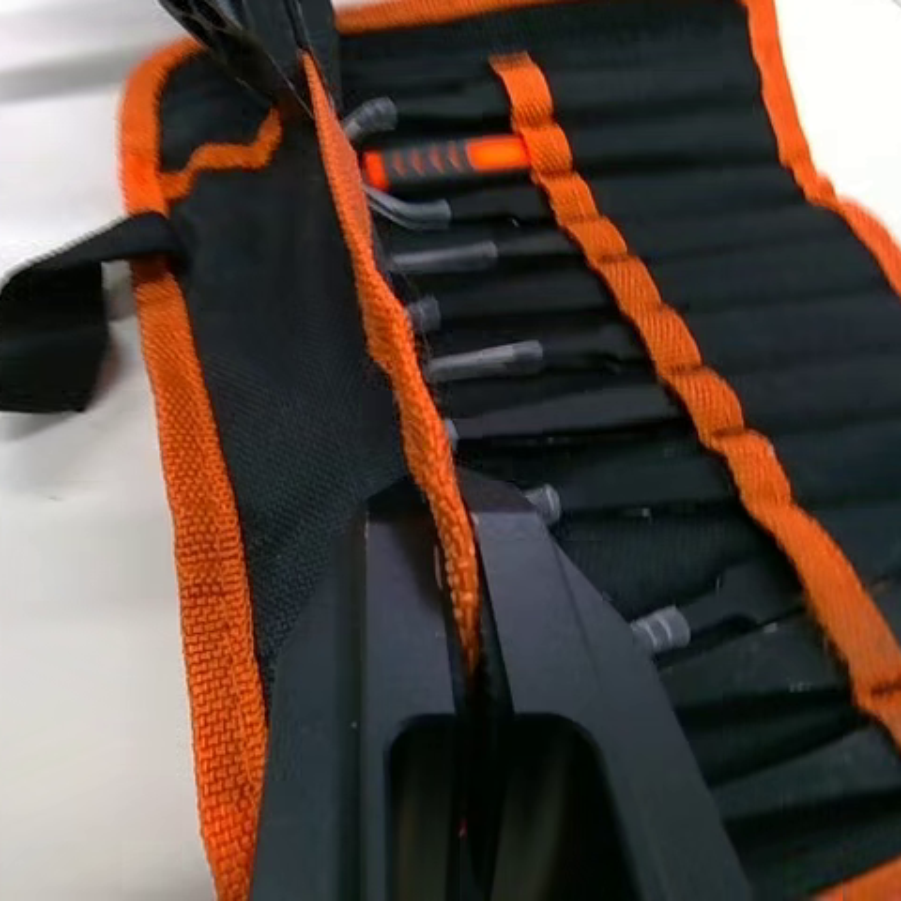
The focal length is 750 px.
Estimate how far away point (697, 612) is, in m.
0.124
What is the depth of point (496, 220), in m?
0.169
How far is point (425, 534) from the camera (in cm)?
7.2
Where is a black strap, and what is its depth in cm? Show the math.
Location: (45, 338)
Opposite edges: (7, 278), (110, 335)
Span in pixels = √((110 - 7)² + (335 - 278)²) = 118 px
Physical span ≈ 2.2 cm
Distance from the camera = focal length · physical span / span in pixels = 750 · 2.2 / 118 = 14.0 cm
